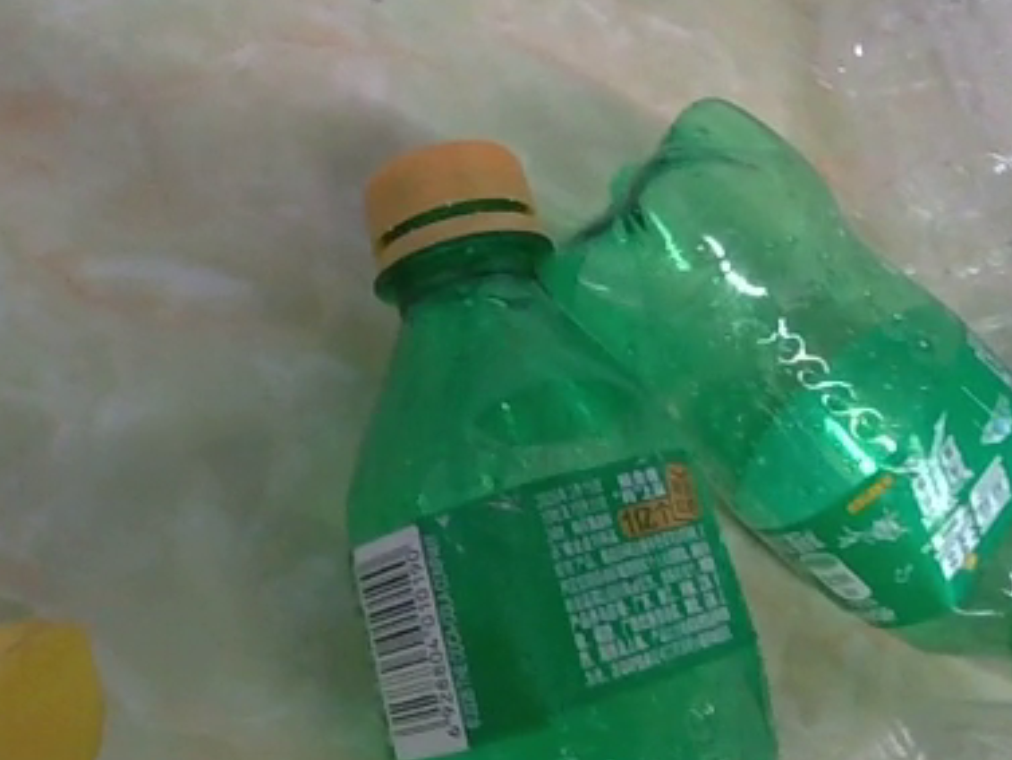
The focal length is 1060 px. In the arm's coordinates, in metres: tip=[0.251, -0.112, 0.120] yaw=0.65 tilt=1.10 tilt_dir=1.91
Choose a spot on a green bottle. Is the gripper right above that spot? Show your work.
Green bottle: pixel (554, 702)
Where the gripper would land: (359, 699)
Gap right in the image ≈ 0.019 m
Gap up in the image ≈ -0.002 m
Image right, in the arm's axes = (cos(yaw), sin(yaw)) = (cos(0.65), sin(0.65)) = (0.796, 0.605)
Image up, in the arm's axes = (-sin(yaw), cos(yaw)) = (-0.605, 0.796)
Move = gap right × image right + gap up × image up = 0.019 × (0.796, 0.605) + (-0.002) × (-0.605, 0.796) = (0.016, 0.010) m
Goal = tip + move = (0.251, -0.112) + (0.016, 0.010) = (0.267, -0.102) m
Length of the move = √(0.016² + 0.010²) = 0.019 m
Lined up (within 0.02 m)? 0.019 < 0.02, so yes
